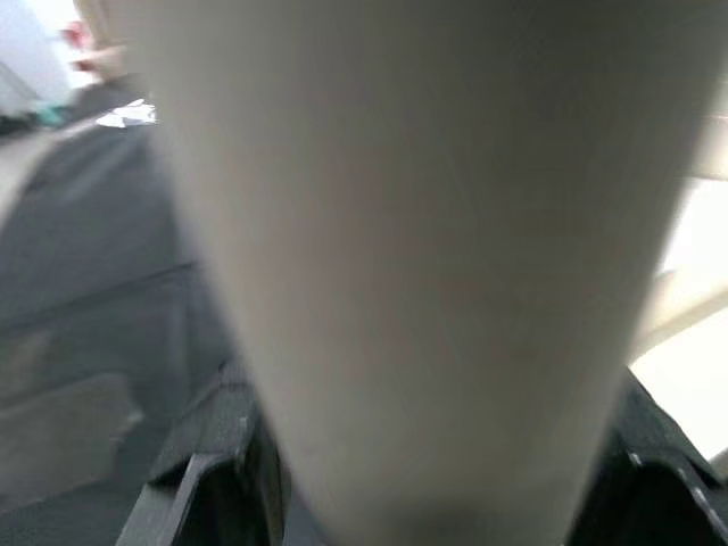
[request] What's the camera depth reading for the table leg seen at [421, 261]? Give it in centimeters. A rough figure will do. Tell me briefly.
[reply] Roughly 5 cm.
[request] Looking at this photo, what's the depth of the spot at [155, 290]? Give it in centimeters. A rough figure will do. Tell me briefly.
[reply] 27 cm or so.
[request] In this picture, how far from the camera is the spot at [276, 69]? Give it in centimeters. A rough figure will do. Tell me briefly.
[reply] Maybe 4 cm.
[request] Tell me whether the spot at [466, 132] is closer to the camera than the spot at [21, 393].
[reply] Yes
